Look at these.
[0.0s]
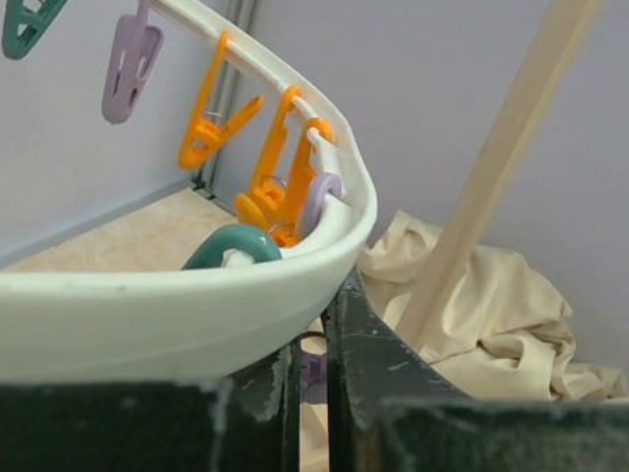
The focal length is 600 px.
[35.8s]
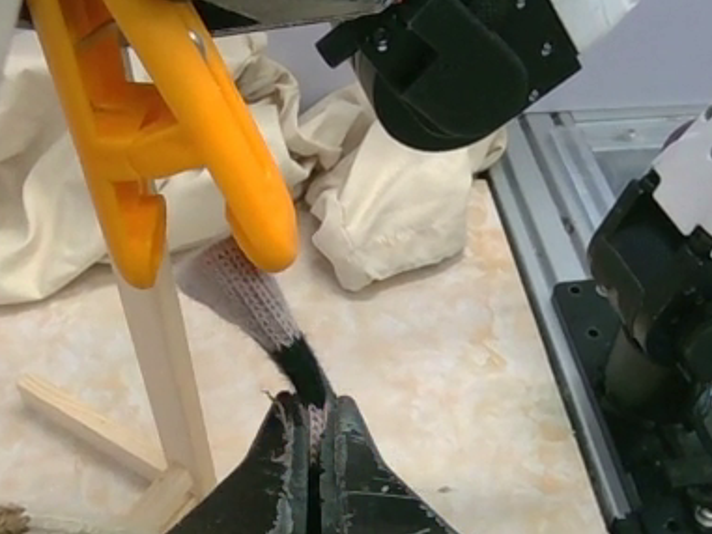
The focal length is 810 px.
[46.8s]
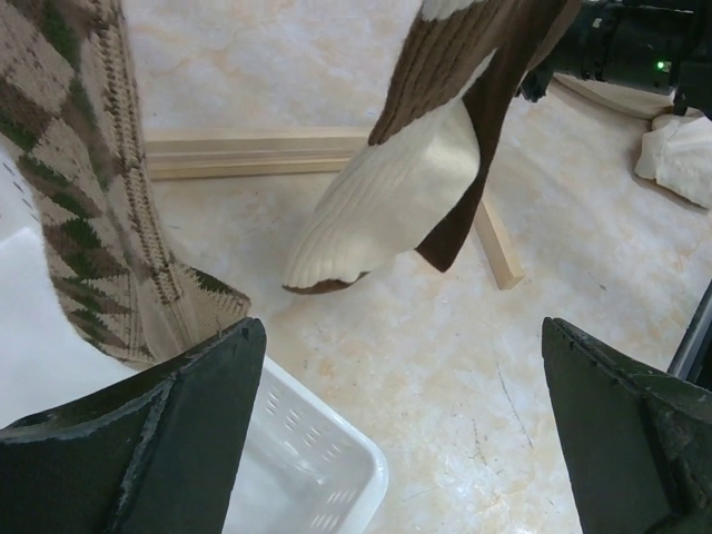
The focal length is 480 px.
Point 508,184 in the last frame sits 18 in from the camera.
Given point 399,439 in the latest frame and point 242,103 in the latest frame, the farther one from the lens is point 242,103 in the latest frame.
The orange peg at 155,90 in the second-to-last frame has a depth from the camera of 4 in.
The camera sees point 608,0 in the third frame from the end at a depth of 24 in.
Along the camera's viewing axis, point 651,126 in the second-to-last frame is 28 in out.
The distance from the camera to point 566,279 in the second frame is 23 in.
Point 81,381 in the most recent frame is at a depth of 12 in.
